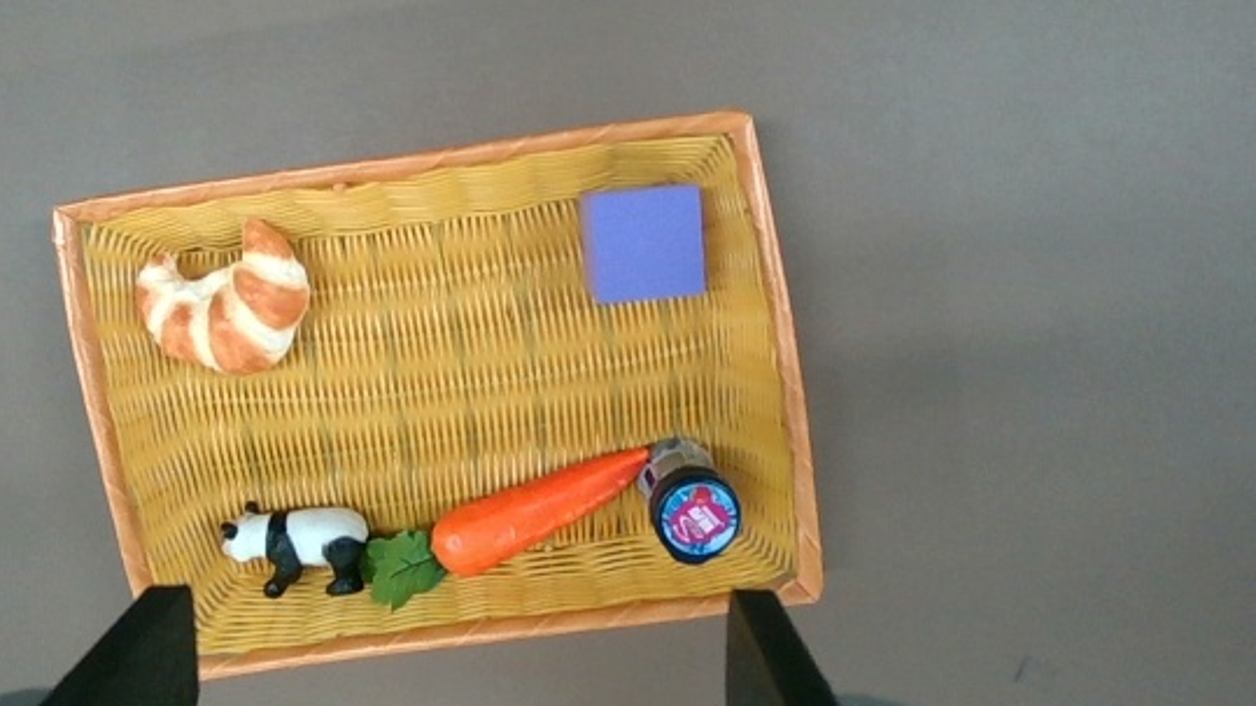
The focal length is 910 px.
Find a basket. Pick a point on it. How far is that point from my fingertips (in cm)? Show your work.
Where the fingertips would meet: pixel (461, 642), depth ≈ 16.4 cm
Basket: pixel (455, 366), depth ≈ 56.3 cm
Forward = object depth − fingertip depth = 56.3 − 16.4 = 39.9 cm
Right of the fingertips ≈ -2.8 cm
Down from the fingertips ≈ -2.1 cm
Distance = √(forward² + right² + down²) = √(39.9² + (-2.8)² + (-2.1)²) = 40.1 cm
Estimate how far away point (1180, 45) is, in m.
0.547
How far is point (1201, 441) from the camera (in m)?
0.570
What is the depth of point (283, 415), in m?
0.565
